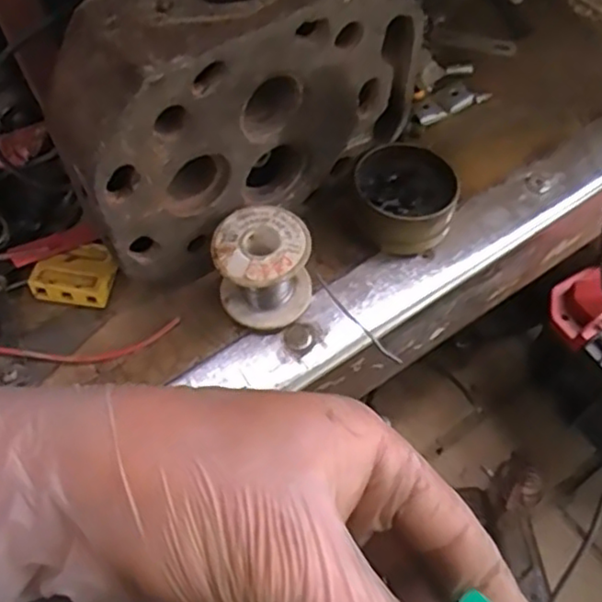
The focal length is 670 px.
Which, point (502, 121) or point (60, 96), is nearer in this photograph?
point (60, 96)

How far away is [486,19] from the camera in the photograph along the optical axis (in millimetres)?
522

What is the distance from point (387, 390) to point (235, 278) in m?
0.384

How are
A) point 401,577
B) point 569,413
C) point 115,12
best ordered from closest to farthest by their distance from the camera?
point 401,577 → point 115,12 → point 569,413

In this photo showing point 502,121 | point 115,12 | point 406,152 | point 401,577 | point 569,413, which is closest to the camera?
point 401,577

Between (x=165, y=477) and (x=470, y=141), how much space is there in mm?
376

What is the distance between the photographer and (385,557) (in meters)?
0.211

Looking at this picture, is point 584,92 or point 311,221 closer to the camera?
point 311,221

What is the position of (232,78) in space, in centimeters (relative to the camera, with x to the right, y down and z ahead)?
(-3.2, -10.5, 31.0)

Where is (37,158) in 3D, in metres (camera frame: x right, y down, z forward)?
(-0.173, -0.094, 0.427)

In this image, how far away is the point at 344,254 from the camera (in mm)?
432

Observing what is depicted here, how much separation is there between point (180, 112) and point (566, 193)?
0.906ft

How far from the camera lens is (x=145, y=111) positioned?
29.3 cm

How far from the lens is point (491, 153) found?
46.5 cm

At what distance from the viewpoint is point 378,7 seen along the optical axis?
13.23 inches

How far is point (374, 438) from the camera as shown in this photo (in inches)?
7.40

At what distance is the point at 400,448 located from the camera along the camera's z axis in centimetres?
19.2

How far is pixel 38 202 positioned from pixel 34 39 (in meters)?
0.097

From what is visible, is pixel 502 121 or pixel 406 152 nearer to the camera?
pixel 406 152

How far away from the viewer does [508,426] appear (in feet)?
2.252

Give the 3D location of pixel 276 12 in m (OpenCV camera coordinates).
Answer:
(-0.012, -0.135, 0.306)

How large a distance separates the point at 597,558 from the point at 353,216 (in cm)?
41.6

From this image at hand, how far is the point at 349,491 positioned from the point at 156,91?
0.641ft
